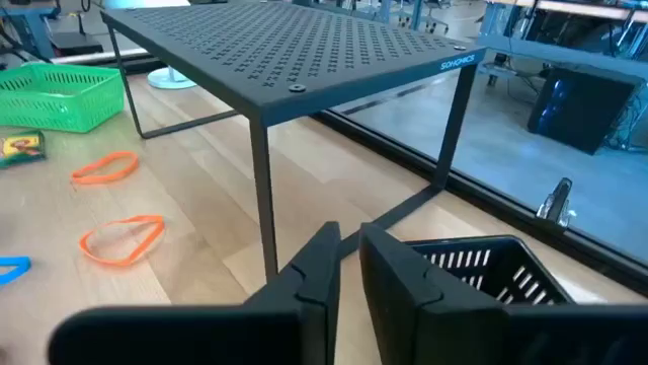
How much distance separates the camera from point (269,296), in millimeters?
60
How much distance separates the camera from point (226,145), in millimeters?
431
How much distance separates the camera from point (276,22), in millimeters?
327
How much distance separates the camera from point (588,46), in millimeters?
2195
How much distance separates the camera from point (570,124), in millimeters?
2267
How much distance separates the camera from point (611,72), in millimeters?
2076
quick q: point (454,107) under 200 mm from the cam? Yes or no?
No
